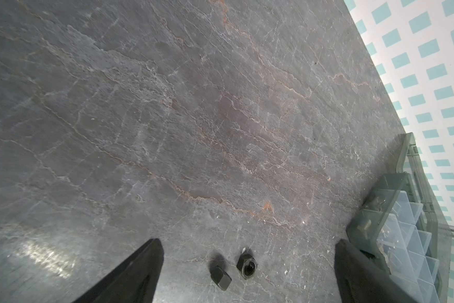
Operator question: how far should I jog the arm left/right and up/down to center on the black nut seen at column 247, row 264? In mm, please.
=> 3 mm to the right and 118 mm down to line up with the black nut seen at column 247, row 264.
What is the depth gap between the gripper fingertips and the black nut seen at column 247, row 264, along the approach direction only? In mm, please.
=> Estimated 67 mm.
